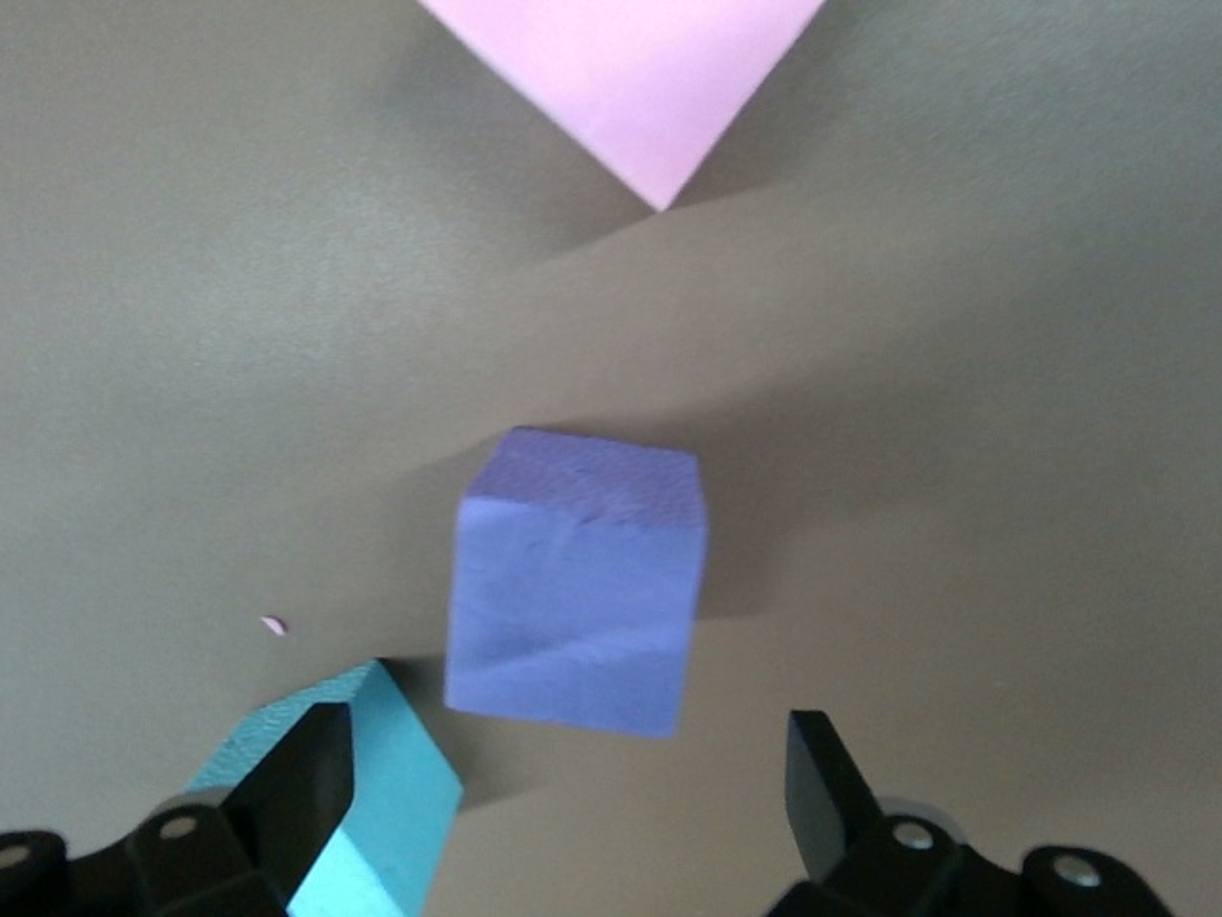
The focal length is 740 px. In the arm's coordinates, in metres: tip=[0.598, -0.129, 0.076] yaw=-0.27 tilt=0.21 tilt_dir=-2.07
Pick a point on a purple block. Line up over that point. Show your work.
Purple block: at (571, 585)
Going straight down, the gripper lands at: (580, 686)
Gap right in the picture ≈ -0.001 m
Gap up in the picture ≈ 0.029 m
Picture right, in the arm's axes = (cos(yaw), sin(yaw)) = (cos(-0.27), sin(-0.27)) = (0.964, -0.267)
Picture up, in the arm's axes = (-sin(yaw), cos(yaw)) = (0.267, 0.964)
Move = gap right × picture right + gap up × picture up = -0.001 × (0.964, -0.267) + 0.029 × (0.267, 0.964) = (0.007, 0.028) m
Target = tip + move = (0.598, -0.129) + (0.007, 0.028) = (0.605, -0.101) m
Length of the move = √(0.007² + 0.028²) = 0.029 m
Lined up before the move (within 0.02 m)? 0.029 ≥ 0.02, so no
